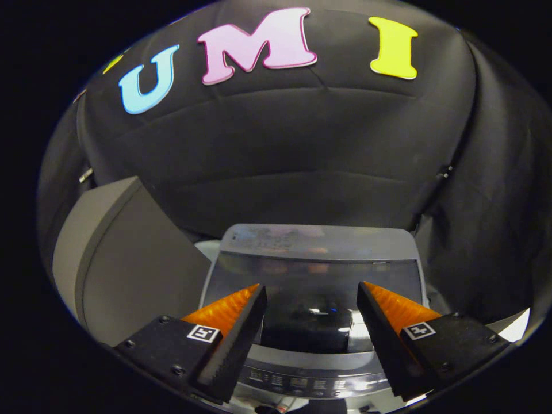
Measured from the camera, pixel (249, 309) sits behind pixel (440, 321) by 6.0 cm.
Between pixel (372, 299) and pixel (376, 329), the distance is 3.0 cm.
From the viewpoint of this photo, pixel (376, 329) is 7.6 cm away.
The distance from pixel (249, 309) to pixel (380, 298) is 9.2 cm.
